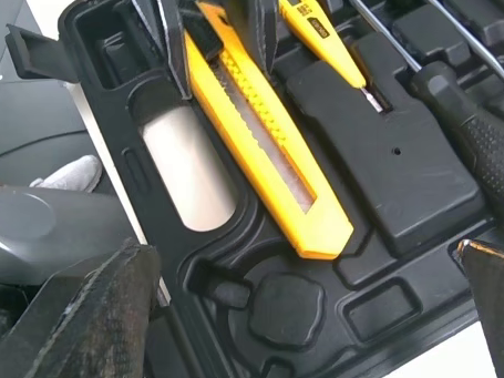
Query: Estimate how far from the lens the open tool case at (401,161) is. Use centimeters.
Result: approx. 17.4 centimeters
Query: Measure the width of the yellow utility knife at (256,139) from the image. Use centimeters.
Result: approx. 2.8 centimeters
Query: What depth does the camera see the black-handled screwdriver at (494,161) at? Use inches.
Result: approx. 6.4 inches
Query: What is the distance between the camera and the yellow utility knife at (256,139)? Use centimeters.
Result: approx. 17.6 centimeters
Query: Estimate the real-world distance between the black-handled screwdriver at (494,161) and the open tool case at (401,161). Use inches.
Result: approx. 1.3 inches
